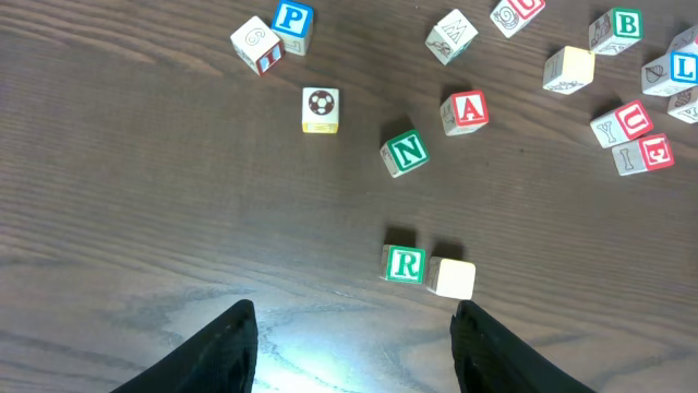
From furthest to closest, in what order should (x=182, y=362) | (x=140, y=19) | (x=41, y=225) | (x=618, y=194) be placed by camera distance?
(x=618, y=194) > (x=140, y=19) > (x=41, y=225) > (x=182, y=362)

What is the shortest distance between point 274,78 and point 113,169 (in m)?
0.16

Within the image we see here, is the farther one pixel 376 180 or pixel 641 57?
pixel 641 57

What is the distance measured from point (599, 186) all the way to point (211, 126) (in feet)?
1.22

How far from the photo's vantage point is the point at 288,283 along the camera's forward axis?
304 millimetres

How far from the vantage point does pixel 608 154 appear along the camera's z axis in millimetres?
347

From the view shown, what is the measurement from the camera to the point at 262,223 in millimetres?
307

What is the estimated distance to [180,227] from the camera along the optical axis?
30.0 cm

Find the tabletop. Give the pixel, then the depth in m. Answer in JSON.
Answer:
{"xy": [132, 197], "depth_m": 0.299}

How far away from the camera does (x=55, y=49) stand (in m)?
0.31

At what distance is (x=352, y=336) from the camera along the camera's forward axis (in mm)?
304

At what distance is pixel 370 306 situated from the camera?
0.31 m

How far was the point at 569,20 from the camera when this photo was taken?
14.19 inches

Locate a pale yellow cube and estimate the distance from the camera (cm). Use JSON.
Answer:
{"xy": [453, 277], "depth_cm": 28.7}

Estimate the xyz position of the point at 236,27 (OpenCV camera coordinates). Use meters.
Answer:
(-0.107, -0.156, 0.324)

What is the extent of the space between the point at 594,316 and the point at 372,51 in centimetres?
32.4

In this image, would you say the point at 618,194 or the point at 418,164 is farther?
the point at 618,194

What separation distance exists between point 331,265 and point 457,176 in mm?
142

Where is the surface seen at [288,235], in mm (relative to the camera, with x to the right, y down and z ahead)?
(-55, 33, 308)
